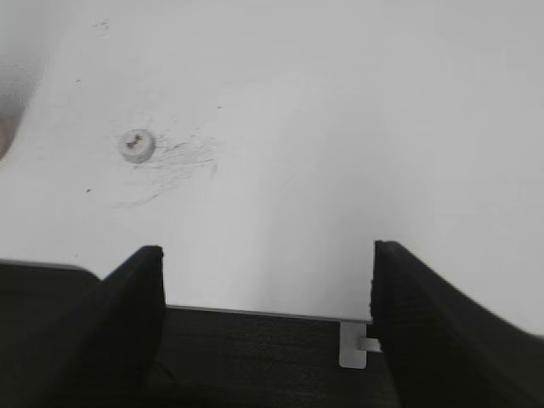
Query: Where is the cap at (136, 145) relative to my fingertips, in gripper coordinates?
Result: Left 11.3 centimetres / down 4.5 centimetres / forward 25.3 centimetres
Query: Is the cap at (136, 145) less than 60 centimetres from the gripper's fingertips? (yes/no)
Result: Yes
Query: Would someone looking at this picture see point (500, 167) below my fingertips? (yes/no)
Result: No
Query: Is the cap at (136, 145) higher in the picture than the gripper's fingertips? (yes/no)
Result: Yes
